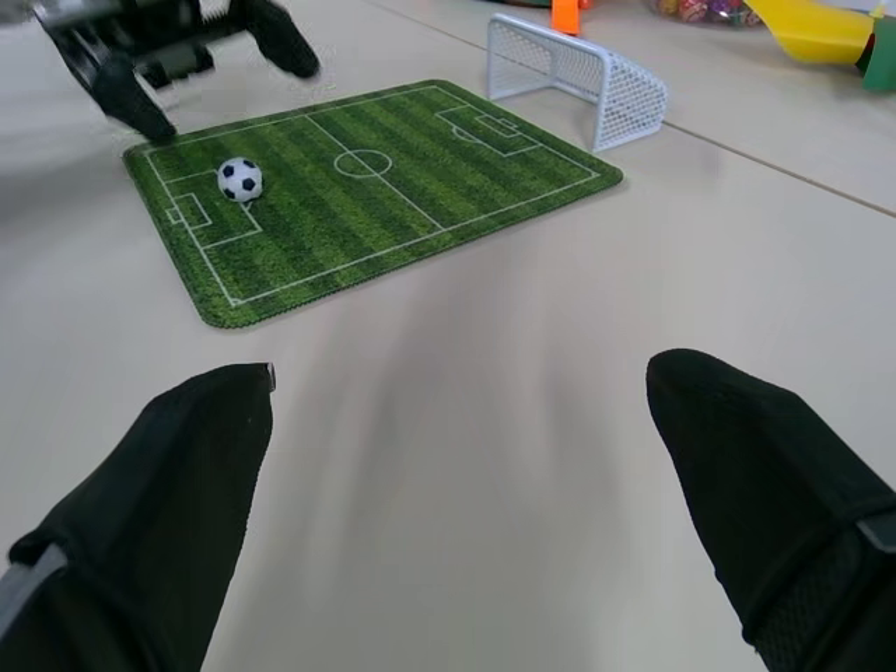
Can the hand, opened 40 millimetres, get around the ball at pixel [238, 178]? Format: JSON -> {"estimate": true}
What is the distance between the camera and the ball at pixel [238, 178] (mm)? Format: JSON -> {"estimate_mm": 284}
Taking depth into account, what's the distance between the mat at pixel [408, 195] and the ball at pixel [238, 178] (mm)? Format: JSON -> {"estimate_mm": 88}
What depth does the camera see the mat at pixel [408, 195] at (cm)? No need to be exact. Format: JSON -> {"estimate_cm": 29}
